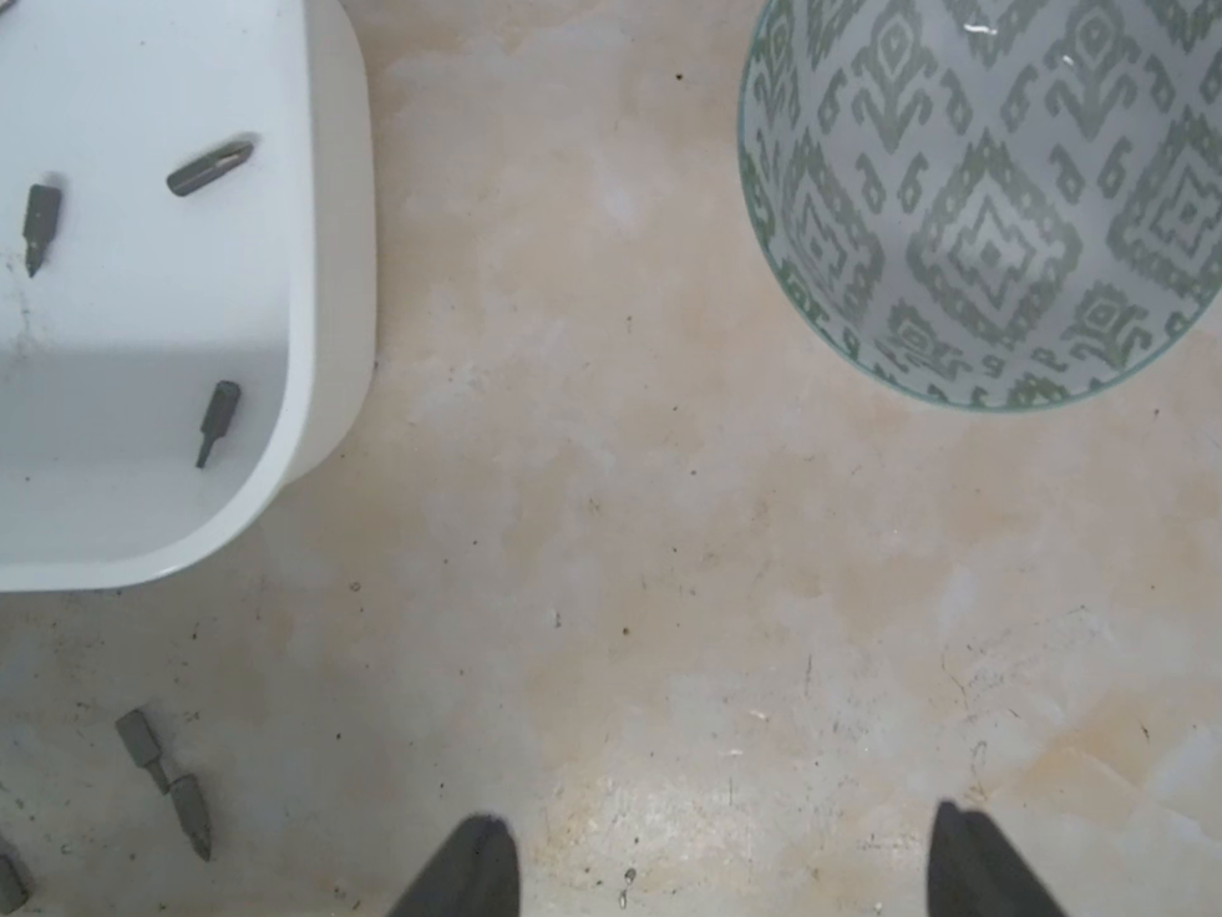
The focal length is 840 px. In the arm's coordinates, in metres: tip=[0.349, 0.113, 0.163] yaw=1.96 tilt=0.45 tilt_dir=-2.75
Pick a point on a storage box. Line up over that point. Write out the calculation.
Storage box: at (329, 283)
Where the gripper would land: (734, 515)
Gap right in the image ≈ -0.093 m
Gap up in the image ≈ 0.060 m
Image right, in the arm's axes = (cos(yaw), sin(yaw)) = (cos(1.96), sin(1.96)) = (-0.379, 0.925)
Image up, in the arm's axes = (-sin(yaw), cos(yaw)) = (-0.925, -0.379)
Move = gap right × image right + gap up × image up = -0.093 × (-0.379, 0.925) + 0.060 × (-0.925, -0.379) = (-0.020, -0.109) m
Goal = tip + move = (0.349, 0.113) + (-0.020, -0.109) = (0.329, 0.004) m
Length of the move = √((-0.020)² + (-0.109)²) = 0.111 m
Lined up already (within 0.02 m)? 0.111 ≥ 0.02, so no
